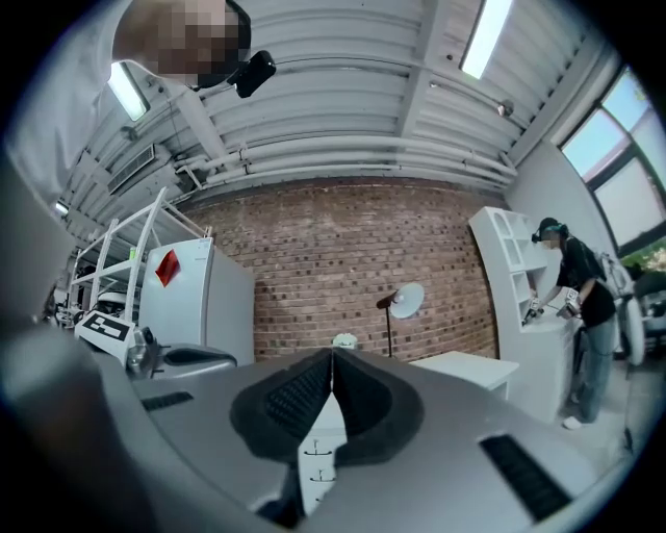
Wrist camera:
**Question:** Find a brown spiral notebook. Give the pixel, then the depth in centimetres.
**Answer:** No brown spiral notebook in view, so I can't say.

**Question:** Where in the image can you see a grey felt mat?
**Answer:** There isn't a grey felt mat in this view.

**Question:** Along the viewing direction, how far away is the lamp at (402, 302)? Reply in plain English.
**Answer:** Depth: 55.9 cm.

**Question:** Tell me how far into the scene the spot at pixel (413, 193) sits, measured from the camera. Reply in plain English.
**Answer:** Maybe 149.0 cm.

